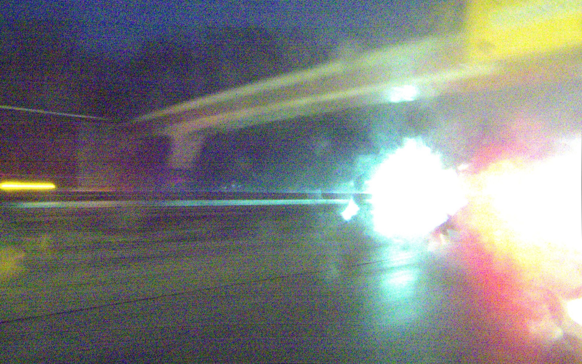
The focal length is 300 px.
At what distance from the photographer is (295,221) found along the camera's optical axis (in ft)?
35.9

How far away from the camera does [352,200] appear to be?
12747mm

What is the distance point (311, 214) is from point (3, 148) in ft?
43.1

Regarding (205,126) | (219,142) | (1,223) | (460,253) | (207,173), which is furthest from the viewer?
(219,142)

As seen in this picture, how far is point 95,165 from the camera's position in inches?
554

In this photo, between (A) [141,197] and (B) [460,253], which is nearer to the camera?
(B) [460,253]

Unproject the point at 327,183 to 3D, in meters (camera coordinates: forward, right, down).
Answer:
(37.27, 4.29, -0.02)

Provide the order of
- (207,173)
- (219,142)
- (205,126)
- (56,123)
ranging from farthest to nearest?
(219,142)
(207,173)
(205,126)
(56,123)

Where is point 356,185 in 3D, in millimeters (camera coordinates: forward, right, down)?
(41120, 8763, 148)

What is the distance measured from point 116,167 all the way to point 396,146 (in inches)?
1797

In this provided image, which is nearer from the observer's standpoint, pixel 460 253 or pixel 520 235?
pixel 460 253

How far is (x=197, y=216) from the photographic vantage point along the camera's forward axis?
32.3ft

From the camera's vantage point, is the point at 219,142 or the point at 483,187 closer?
the point at 219,142

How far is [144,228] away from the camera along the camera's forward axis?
8.46 metres

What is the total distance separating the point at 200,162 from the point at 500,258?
3515cm

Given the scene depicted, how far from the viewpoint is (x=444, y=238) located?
341 inches

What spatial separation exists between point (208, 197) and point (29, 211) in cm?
528

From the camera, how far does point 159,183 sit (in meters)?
28.6

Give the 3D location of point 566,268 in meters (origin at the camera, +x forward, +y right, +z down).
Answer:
(5.63, 5.15, 1.52)

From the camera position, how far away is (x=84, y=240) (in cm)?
736

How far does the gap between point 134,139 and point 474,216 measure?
673 inches

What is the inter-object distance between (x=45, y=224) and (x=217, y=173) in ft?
87.3

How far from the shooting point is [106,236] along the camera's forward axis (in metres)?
7.71
